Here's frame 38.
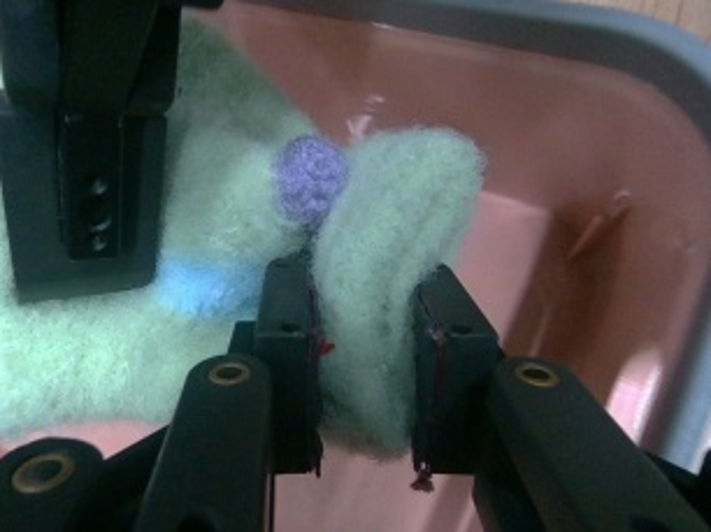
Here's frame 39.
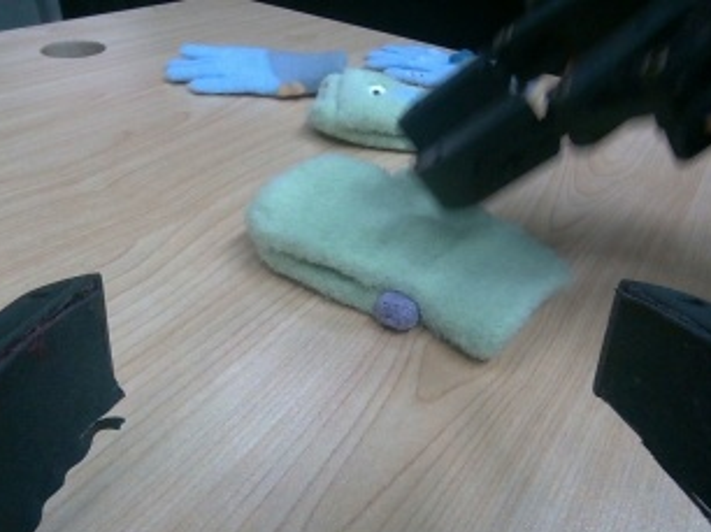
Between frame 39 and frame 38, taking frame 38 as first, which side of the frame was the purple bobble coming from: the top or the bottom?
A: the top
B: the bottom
A: the top
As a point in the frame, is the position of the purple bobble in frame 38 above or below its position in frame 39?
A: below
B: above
B: above
